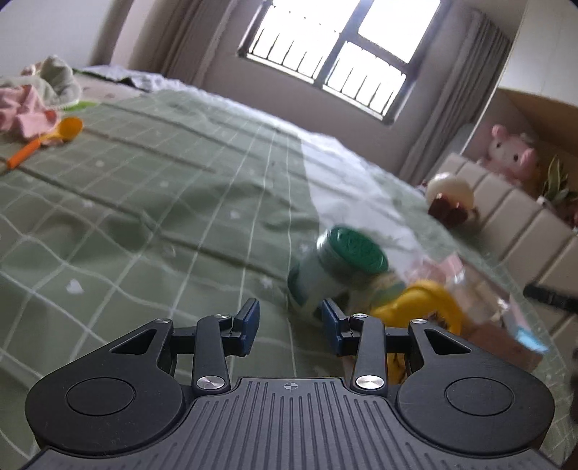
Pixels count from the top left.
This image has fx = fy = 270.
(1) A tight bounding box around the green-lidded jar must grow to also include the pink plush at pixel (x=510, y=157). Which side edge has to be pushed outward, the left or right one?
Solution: Right.
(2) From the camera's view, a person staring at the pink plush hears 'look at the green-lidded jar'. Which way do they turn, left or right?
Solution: Left.
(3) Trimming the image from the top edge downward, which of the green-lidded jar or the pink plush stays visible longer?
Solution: The green-lidded jar.
